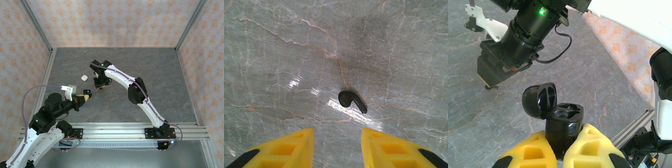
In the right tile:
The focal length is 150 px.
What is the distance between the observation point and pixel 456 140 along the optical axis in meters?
0.26

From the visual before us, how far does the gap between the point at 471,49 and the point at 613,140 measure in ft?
1.64

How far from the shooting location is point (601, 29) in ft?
2.91

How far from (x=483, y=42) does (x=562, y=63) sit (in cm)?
34.6

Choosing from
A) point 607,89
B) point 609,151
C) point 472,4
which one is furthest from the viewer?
point 607,89

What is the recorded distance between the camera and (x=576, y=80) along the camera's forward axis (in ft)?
1.77

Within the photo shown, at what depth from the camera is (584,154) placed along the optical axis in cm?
7.1

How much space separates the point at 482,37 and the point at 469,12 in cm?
20.0

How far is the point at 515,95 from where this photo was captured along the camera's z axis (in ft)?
1.23

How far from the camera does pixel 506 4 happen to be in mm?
193

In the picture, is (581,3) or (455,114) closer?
(581,3)

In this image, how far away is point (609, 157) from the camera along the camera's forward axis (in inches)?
2.42

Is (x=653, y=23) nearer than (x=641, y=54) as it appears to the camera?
Yes

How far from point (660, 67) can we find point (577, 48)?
0.44m

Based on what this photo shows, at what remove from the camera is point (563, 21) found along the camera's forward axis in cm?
21.4

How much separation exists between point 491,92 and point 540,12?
0.24 meters

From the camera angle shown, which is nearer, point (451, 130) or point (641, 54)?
point (451, 130)

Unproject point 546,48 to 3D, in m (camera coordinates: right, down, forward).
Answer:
(-0.052, -0.133, 0.548)

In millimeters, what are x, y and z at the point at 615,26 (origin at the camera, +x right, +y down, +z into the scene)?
(316, -327, 823)

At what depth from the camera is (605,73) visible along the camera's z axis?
677 millimetres

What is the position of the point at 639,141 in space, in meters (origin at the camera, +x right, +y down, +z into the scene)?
(0.267, 0.194, 0.489)

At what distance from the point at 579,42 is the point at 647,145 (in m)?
0.50

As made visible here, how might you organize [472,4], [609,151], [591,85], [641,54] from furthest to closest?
1. [641,54]
2. [591,85]
3. [472,4]
4. [609,151]
